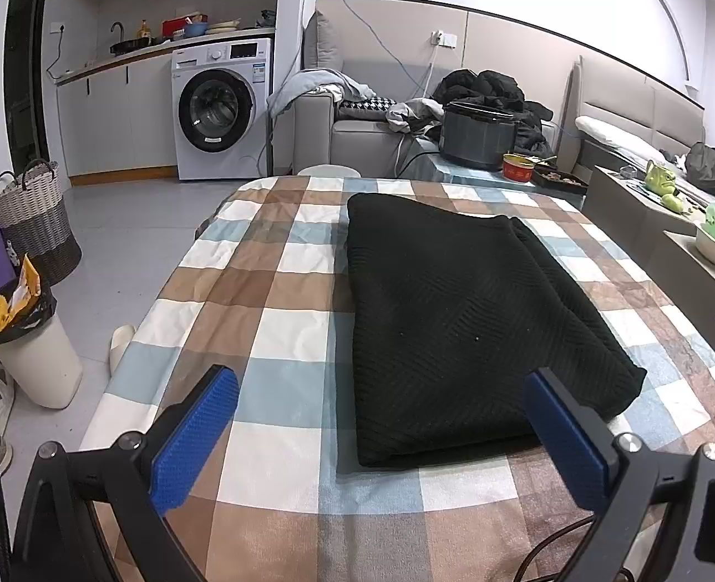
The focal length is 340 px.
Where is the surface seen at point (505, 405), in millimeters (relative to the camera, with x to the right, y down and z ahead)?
(119, 95, 248)

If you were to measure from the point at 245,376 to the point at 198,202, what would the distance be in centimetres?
194.9

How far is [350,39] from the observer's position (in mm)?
1986

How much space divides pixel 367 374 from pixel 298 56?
7.087ft

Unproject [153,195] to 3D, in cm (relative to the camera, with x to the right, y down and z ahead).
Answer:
(-142.5, -63.4, 198.7)

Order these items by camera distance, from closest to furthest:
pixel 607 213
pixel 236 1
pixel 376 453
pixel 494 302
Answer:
pixel 376 453 → pixel 494 302 → pixel 607 213 → pixel 236 1

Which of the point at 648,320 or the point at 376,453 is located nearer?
the point at 376,453

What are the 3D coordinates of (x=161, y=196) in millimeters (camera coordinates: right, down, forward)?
(-1348, -619, 1972)

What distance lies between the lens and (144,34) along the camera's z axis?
1.53 m

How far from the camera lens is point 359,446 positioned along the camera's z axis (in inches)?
9.06

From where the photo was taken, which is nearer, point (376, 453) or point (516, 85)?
point (376, 453)

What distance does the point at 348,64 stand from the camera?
2.07 meters

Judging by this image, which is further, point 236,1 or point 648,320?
point 236,1

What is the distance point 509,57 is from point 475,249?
2622mm

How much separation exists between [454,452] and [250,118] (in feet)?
6.93

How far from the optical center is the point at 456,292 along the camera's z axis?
1.235 feet

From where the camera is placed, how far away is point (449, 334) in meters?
0.33

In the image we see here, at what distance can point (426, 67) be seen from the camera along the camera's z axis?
2141 mm

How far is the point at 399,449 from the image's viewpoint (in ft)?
0.74

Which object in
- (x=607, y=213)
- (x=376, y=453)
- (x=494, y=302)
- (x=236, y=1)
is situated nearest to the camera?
(x=376, y=453)

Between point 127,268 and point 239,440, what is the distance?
1.51m

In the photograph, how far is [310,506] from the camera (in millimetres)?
200

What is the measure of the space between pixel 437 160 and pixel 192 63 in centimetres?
157.2
